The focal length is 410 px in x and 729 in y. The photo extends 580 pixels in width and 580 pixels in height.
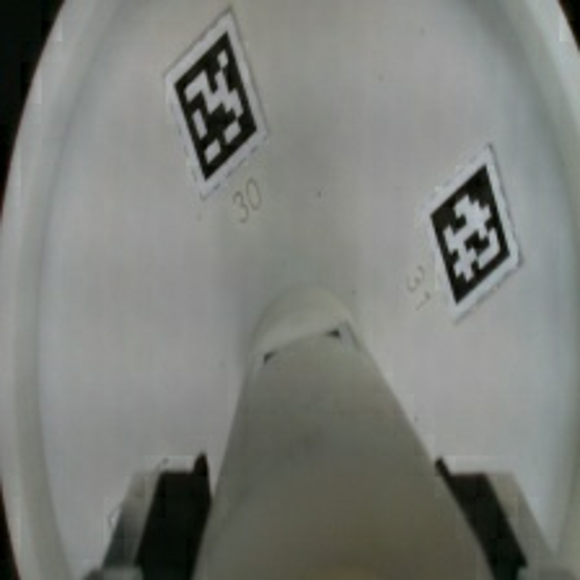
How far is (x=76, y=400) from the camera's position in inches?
5.61

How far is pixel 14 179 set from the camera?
12.3 cm

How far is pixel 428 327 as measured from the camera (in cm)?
14.1

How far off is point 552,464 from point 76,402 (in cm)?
16.7

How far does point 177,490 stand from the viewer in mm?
83

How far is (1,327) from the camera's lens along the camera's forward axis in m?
0.128

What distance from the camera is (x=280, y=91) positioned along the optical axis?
0.134 metres

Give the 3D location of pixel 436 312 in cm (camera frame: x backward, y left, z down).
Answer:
(-14.1, -4.9, 0.5)

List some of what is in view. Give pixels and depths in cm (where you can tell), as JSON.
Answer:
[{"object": "disc", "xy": [156, 286], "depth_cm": 13.9}, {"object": "cylinder", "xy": [324, 441]}]

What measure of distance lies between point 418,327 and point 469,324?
0.018m

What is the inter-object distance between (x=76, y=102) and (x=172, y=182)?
0.032 m

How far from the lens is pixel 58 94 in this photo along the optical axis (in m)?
0.123

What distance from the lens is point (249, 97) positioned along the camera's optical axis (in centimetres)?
13.4

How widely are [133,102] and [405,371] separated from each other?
0.104m

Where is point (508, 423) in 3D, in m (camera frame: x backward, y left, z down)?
(-0.143, -0.075, 0.027)
